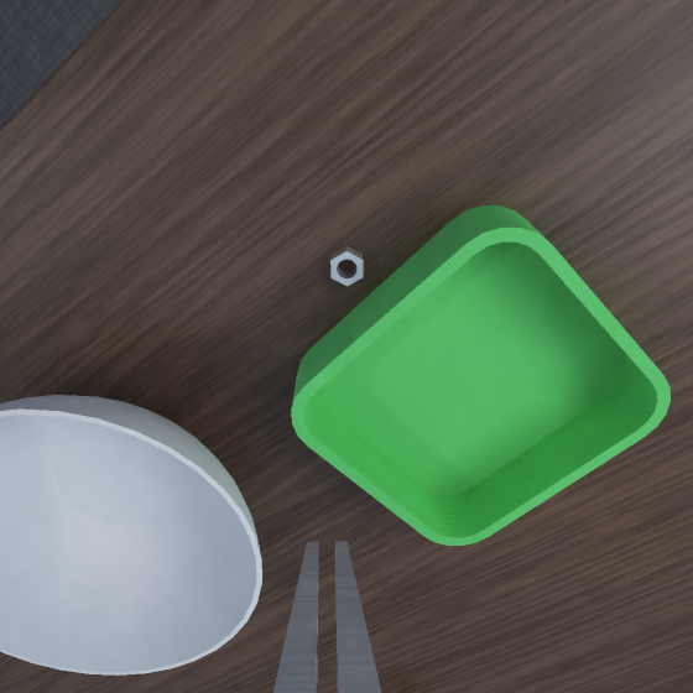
Query: Which is closer: the nut at x=347, y=276, the bowl at x=118, y=540?
Result: The nearer one is the nut.
Query: Say the depth of the tray at x=475, y=381.
Result: Its depth is about 314 mm.
Query: What's the length of the vector from the tray at x=475, y=381 to the bowl at x=118, y=540?
Result: They're about 256 mm apart.
